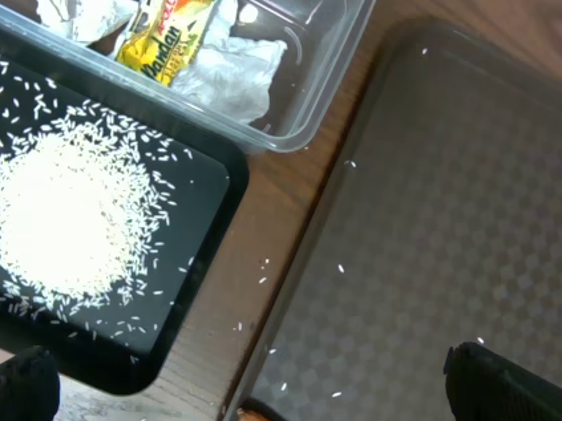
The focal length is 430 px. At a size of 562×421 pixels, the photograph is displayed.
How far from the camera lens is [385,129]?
0.362 m

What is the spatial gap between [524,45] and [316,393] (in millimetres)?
345

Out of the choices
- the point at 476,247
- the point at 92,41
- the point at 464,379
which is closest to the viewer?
the point at 464,379

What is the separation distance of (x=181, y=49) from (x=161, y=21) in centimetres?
2.6

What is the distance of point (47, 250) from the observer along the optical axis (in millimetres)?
306

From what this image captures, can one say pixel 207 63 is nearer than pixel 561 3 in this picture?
Yes

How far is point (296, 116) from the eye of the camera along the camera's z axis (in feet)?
0.955

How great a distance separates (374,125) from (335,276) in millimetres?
127

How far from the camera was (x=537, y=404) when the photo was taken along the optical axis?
0.226ft

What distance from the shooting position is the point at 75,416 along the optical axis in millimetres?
311

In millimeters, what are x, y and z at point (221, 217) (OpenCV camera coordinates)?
(-47, 5, 330)

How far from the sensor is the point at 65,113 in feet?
1.020

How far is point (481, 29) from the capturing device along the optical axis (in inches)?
15.09

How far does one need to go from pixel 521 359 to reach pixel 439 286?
9.9 centimetres

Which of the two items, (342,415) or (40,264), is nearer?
(40,264)

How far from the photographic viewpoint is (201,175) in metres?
0.329

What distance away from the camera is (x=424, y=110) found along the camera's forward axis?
369 mm

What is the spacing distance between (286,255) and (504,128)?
218mm

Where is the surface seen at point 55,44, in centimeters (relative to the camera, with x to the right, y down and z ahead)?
(-12.3, -9.0, 22.5)

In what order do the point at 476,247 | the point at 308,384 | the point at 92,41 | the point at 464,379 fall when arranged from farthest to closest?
the point at 476,247 → the point at 308,384 → the point at 92,41 → the point at 464,379

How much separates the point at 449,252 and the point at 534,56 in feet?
0.621

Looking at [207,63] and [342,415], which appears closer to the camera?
[207,63]

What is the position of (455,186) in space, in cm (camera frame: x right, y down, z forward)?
(14.5, -2.0, 37.2)
